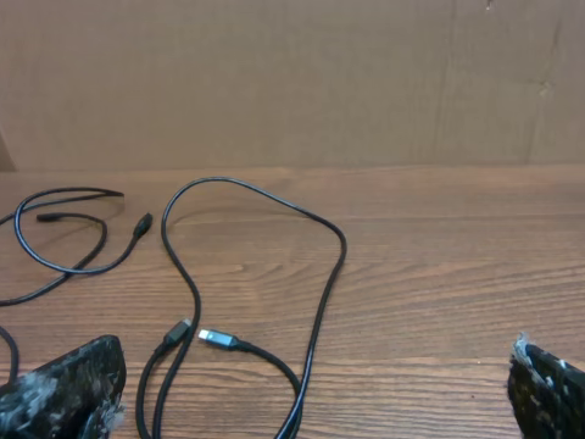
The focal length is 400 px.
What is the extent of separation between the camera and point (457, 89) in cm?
54.9

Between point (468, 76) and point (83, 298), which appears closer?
point (83, 298)

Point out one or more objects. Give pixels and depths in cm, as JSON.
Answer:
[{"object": "brown cardboard wall", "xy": [297, 73], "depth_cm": 55.8}]

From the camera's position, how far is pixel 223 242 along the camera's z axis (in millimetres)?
449

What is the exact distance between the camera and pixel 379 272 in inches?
15.08

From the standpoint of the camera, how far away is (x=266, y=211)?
19.85 inches

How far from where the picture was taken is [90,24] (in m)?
0.55

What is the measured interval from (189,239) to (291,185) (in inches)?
6.74

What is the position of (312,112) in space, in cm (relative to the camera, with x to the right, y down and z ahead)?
(3.0, -15.7, 58.3)

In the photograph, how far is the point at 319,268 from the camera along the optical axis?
15.50 inches

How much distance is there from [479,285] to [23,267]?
46.1 centimetres

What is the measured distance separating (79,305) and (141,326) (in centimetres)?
7.4

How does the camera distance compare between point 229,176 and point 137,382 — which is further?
point 229,176

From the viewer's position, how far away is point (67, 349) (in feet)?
1.07

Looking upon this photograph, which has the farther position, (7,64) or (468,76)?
(7,64)

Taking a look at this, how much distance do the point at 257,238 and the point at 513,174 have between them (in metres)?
0.39

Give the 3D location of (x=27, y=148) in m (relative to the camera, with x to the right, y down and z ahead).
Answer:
(-0.414, -0.112, 0.650)

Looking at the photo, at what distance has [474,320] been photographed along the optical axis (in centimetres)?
31.9
